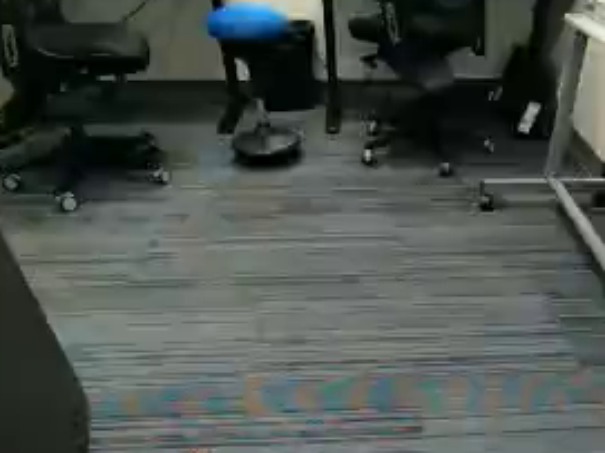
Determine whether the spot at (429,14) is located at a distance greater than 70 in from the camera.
yes
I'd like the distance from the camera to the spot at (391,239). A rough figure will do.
1.96 m
